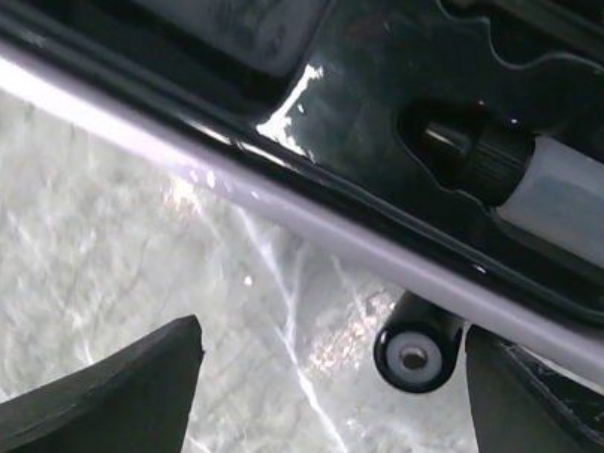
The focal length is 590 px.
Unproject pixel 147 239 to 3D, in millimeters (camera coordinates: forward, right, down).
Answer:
(201, -51, 5)

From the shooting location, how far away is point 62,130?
19.5 cm

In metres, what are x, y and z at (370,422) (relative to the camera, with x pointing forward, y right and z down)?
(0.205, 0.024, 0.070)

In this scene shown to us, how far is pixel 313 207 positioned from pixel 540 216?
4.9 centimetres

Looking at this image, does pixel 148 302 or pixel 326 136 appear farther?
pixel 148 302

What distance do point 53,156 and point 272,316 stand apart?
88mm

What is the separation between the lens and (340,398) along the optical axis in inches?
8.03

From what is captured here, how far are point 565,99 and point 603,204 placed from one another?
0.024m

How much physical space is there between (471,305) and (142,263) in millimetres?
120

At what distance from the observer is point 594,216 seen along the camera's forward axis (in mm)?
120

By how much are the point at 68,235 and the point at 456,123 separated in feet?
0.464

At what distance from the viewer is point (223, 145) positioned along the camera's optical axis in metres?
0.128

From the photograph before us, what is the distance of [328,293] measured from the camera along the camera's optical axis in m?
0.194

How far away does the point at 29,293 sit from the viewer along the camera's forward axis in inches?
8.44

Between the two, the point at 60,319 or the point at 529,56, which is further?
the point at 60,319

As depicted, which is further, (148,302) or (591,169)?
(148,302)

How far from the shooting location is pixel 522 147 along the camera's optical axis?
0.120 m

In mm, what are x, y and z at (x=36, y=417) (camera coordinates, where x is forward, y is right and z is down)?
(87, -39, 28)

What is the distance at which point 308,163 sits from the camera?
0.127 metres

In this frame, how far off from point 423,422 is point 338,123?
12.4 cm

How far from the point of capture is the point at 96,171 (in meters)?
0.197
